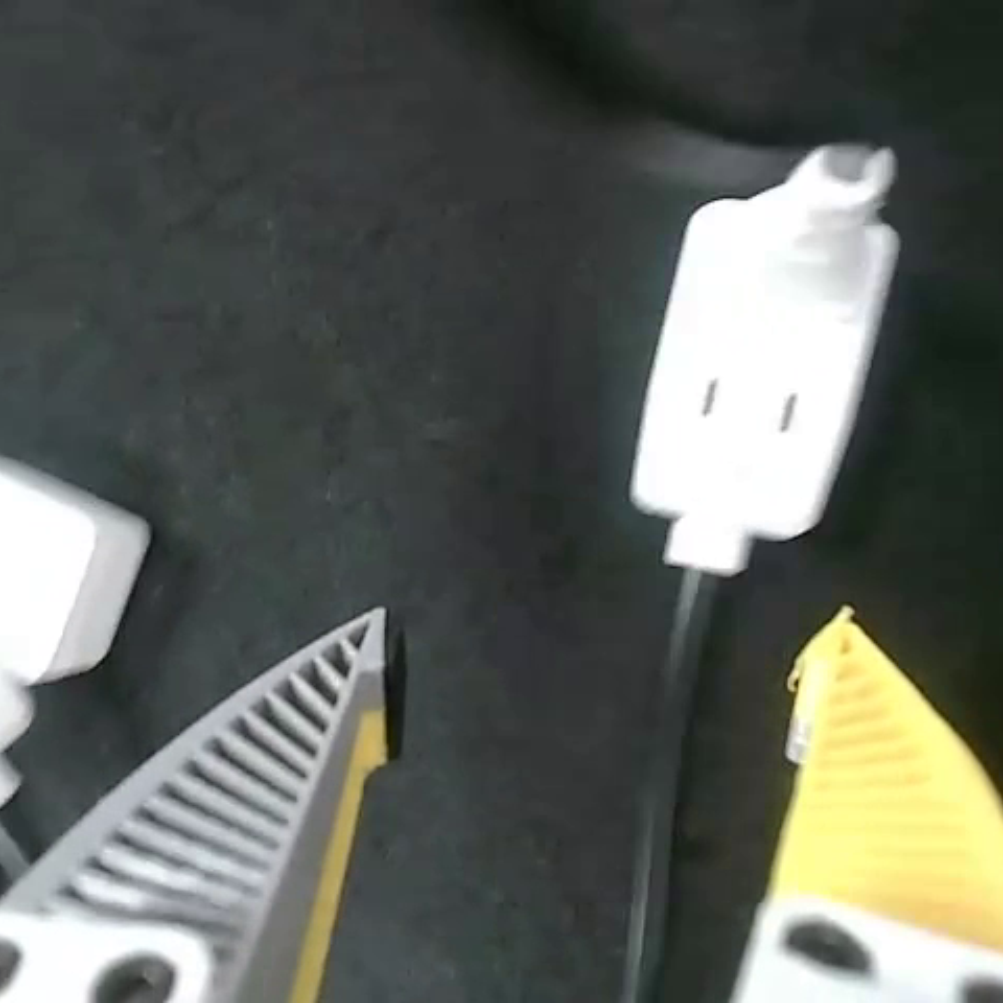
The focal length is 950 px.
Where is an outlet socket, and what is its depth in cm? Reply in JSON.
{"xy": [761, 377], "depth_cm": 14.9}
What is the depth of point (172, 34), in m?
0.177
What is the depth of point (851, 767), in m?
0.095
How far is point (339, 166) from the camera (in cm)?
17.0
